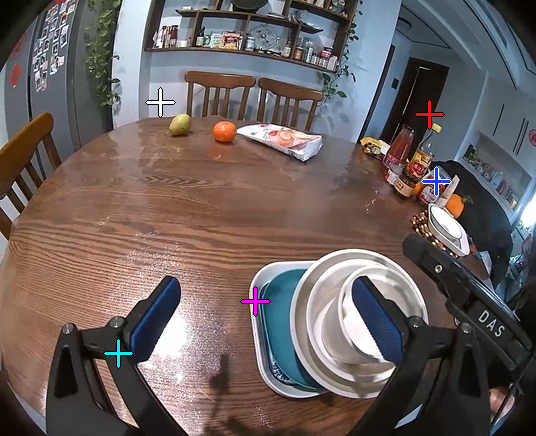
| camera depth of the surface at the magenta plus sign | 0.18 m. |
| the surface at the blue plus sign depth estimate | 0.44 m. |
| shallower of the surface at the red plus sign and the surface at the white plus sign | The surface at the white plus sign. |
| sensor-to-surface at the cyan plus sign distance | 0.04 m. |
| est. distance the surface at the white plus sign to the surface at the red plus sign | 3.18 m. |
